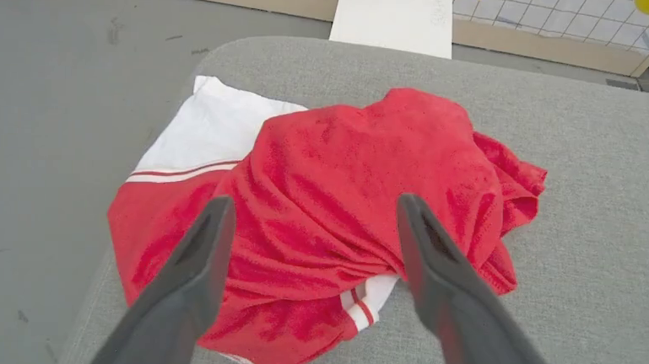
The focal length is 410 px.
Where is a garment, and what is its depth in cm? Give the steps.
Position in the image: (314, 169)
Edge pixels: (317, 356), (332, 106)
Apparent span = sqrt((332 - 317)^2 + (356 - 106)^2) = 250 px
Physical span: about 16.4 cm
Distance = focal length * physical span / apparent span = 410 * 16.4 / 250 = 26.9 cm
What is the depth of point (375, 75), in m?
0.390
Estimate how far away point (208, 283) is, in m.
0.084
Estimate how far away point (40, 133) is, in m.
0.789
